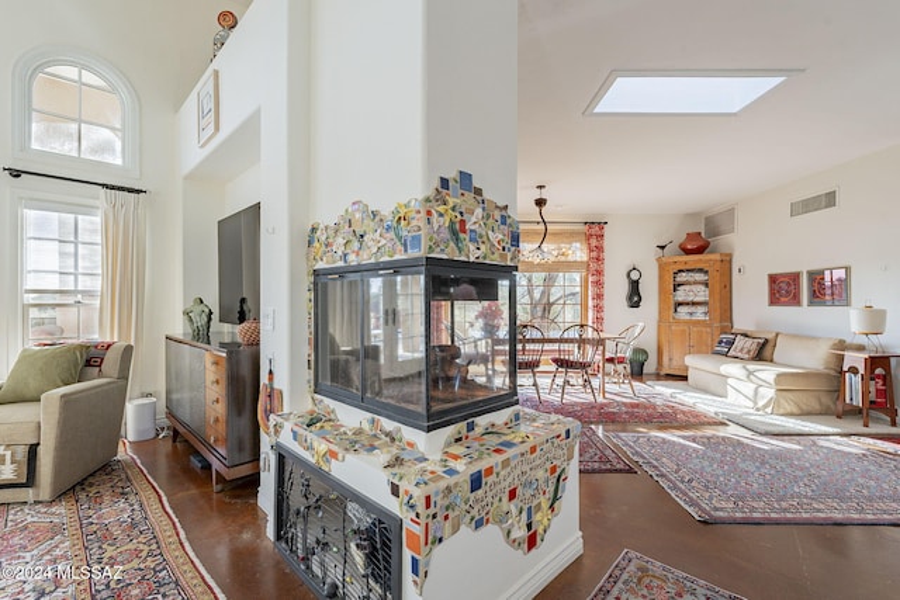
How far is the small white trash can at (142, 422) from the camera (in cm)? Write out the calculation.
Edge pixels: (140, 397), (140, 441)
Actual size ≈ 37.6 cm
Size in the image = 441 - 397 = 44 px
Focal length ≈ 410 px
Depth = focal length × actual size / size in the image = 410 × 37.6 / 44 = 350.4 cm
